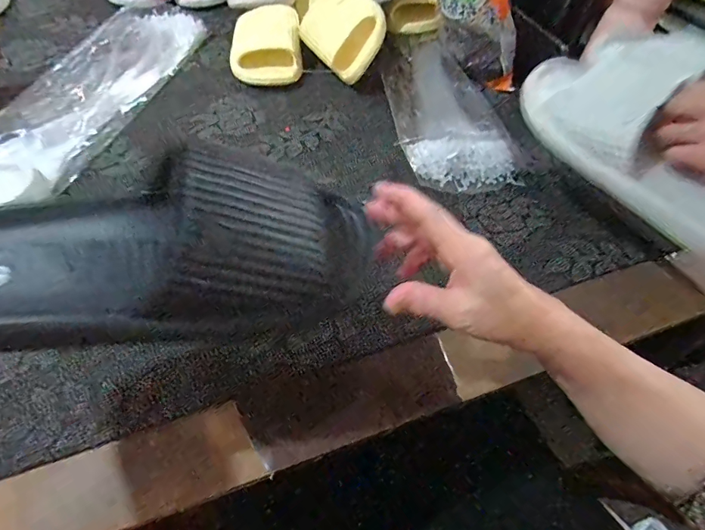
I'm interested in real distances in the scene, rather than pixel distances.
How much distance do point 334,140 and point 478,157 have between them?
0.184 meters

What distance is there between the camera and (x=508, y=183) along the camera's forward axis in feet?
1.694

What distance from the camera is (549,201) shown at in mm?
505

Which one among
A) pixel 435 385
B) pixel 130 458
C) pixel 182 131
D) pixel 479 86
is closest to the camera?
pixel 130 458

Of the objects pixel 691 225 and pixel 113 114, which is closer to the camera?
pixel 691 225

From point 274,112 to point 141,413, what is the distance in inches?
16.78

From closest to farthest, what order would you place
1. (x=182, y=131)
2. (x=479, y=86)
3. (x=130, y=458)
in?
(x=130, y=458), (x=182, y=131), (x=479, y=86)

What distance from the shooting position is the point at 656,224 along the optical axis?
39.8cm

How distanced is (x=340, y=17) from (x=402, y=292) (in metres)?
0.499

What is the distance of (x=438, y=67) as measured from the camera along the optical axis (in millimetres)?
654

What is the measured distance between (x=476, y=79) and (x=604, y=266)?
35.1cm

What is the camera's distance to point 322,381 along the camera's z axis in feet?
1.230

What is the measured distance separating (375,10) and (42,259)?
534mm

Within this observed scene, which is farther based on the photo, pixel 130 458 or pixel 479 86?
pixel 479 86

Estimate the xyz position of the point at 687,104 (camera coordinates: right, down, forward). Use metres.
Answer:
(0.294, -0.140, 0.381)

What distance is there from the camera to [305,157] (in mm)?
542

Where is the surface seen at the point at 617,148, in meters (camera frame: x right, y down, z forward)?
(0.242, -0.107, 0.397)

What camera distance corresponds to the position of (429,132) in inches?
22.82

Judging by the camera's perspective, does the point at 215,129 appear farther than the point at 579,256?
Yes

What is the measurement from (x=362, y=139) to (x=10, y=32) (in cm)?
61.6

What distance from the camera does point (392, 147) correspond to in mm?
537

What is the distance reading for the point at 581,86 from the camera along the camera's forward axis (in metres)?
0.542

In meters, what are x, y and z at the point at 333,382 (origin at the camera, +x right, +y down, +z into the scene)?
(-0.017, 0.102, 0.376)
